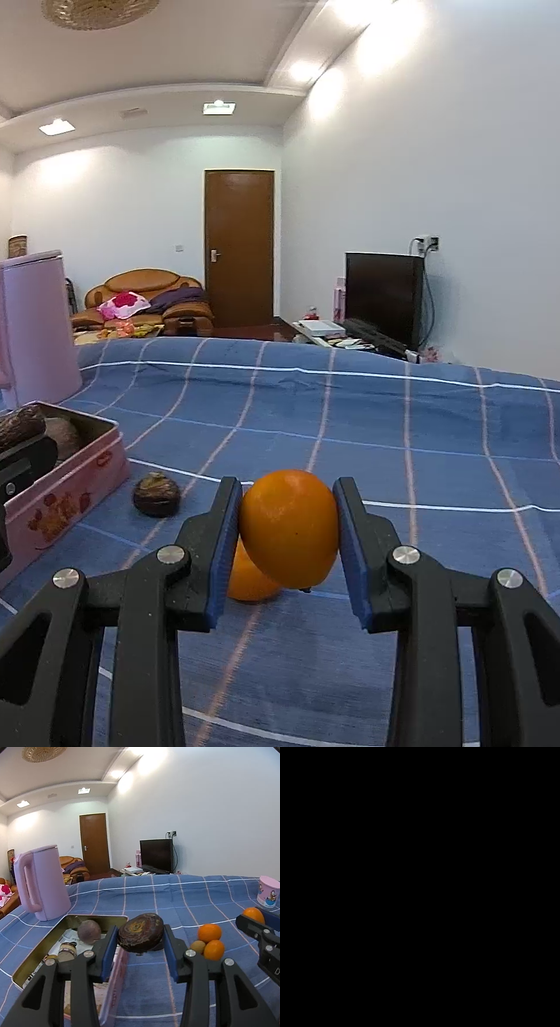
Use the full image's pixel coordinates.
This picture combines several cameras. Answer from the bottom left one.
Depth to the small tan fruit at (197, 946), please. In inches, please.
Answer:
Around 7.4 inches.
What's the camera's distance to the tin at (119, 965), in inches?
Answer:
Around 5.8 inches.
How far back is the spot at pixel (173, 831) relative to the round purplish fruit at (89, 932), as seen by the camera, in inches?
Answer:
Around 55.6 inches.
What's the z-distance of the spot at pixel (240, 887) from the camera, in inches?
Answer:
Around 15.0 inches.
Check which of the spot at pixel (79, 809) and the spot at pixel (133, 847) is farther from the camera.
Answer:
The spot at pixel (79, 809).
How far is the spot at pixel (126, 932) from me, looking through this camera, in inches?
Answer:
Around 4.1 inches.
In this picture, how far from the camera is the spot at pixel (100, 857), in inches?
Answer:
Around 166.4 inches.
